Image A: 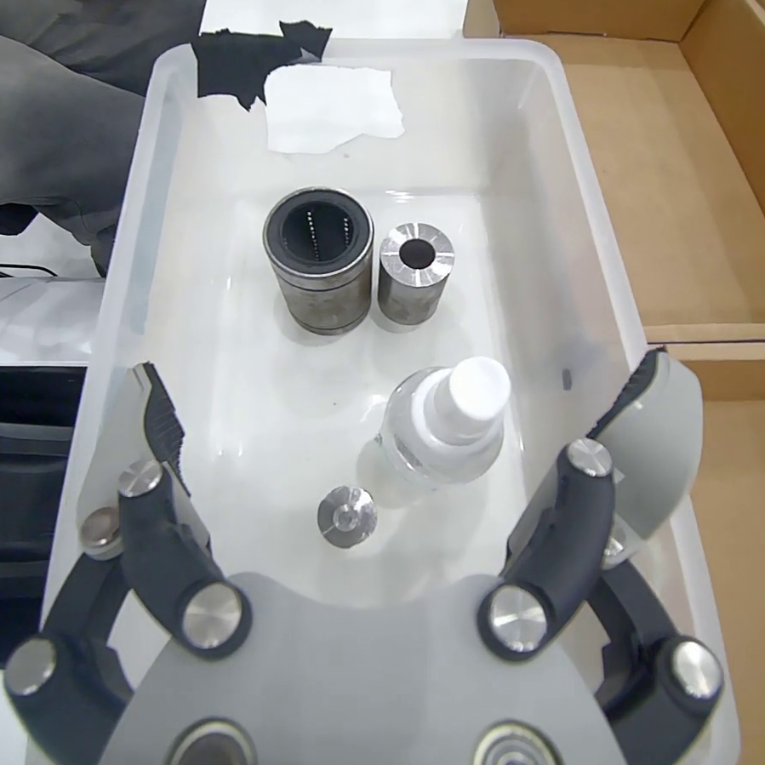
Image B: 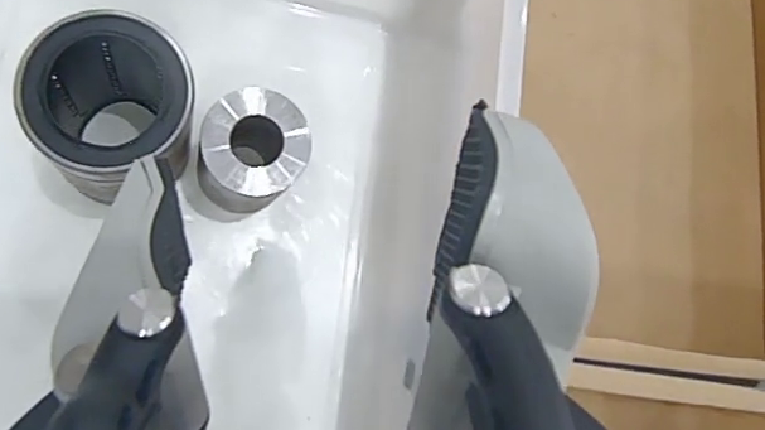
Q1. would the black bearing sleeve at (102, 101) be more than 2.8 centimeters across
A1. yes

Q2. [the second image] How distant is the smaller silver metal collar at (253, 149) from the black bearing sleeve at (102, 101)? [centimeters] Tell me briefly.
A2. That's roughly 6.3 centimeters.

